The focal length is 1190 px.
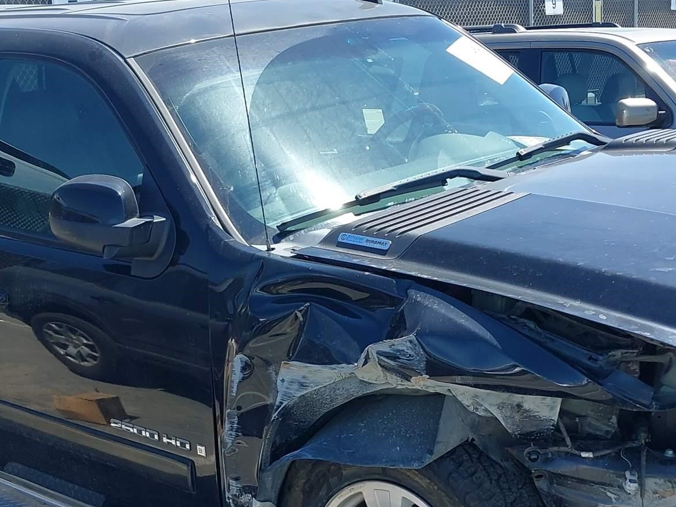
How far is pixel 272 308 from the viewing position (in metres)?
3.33

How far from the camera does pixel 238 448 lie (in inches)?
136

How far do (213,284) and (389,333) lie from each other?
64 centimetres

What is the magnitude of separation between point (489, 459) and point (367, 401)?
38cm

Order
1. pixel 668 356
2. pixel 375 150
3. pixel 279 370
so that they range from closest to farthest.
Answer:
pixel 668 356, pixel 279 370, pixel 375 150

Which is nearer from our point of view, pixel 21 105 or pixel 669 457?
pixel 669 457

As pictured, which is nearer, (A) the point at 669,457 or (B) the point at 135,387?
(A) the point at 669,457

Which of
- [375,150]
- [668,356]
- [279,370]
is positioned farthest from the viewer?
[375,150]

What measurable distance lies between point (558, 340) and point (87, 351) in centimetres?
167

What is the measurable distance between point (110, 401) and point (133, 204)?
0.70 m

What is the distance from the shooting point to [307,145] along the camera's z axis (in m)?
3.85

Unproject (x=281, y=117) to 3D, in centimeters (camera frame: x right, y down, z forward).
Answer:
(-18, -43, 388)

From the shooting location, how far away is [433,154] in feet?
13.4

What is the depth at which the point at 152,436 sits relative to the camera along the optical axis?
147 inches

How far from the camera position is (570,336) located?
9.53ft

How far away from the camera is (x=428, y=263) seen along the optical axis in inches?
124

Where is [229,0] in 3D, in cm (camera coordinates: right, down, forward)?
(-39, -90, 437)

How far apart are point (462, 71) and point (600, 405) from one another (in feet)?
6.50

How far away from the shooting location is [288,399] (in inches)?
130

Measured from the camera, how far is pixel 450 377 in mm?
2957

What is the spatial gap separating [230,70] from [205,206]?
61 centimetres

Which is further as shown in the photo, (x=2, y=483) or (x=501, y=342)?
(x=2, y=483)

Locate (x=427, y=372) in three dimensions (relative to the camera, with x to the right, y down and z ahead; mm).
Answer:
(226, 300, 2988)
